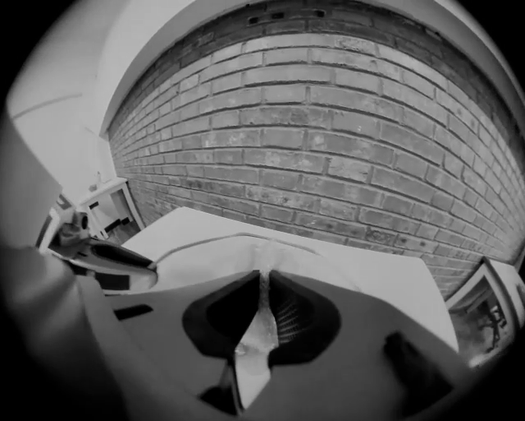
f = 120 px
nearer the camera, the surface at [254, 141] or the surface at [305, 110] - The surface at [305, 110].
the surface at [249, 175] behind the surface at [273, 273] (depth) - 29.0 cm.
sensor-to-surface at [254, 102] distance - 28.1 cm.
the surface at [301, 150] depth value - 30.4 cm.
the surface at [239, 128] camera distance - 33.0 cm.
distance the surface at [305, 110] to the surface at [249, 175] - 24.5 cm.
